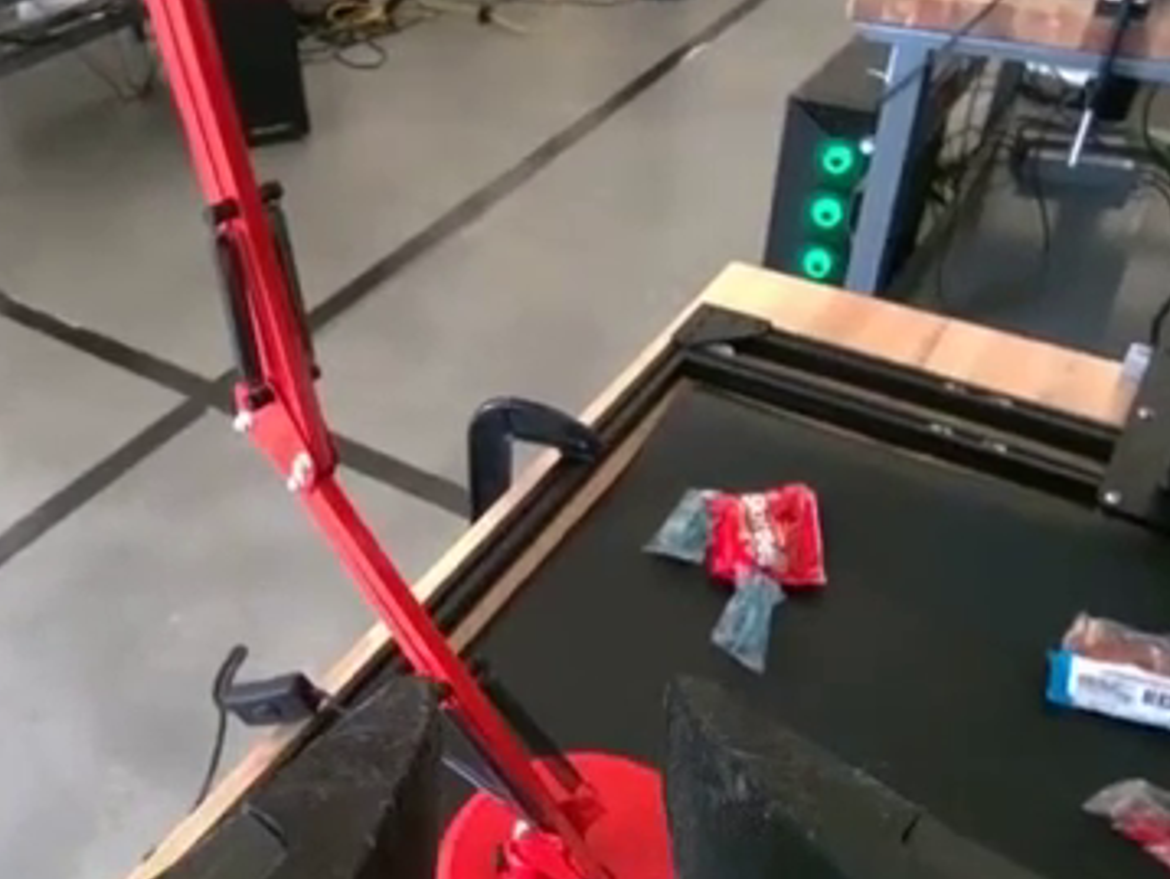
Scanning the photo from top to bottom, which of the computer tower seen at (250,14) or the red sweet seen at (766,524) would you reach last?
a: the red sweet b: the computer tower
a

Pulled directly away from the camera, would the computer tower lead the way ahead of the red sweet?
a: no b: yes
b

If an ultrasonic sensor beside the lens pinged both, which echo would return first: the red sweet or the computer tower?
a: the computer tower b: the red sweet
b

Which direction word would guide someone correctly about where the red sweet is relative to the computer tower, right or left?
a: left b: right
b

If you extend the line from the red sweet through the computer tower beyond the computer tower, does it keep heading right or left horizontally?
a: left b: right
a

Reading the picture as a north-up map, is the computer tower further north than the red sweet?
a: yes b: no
a

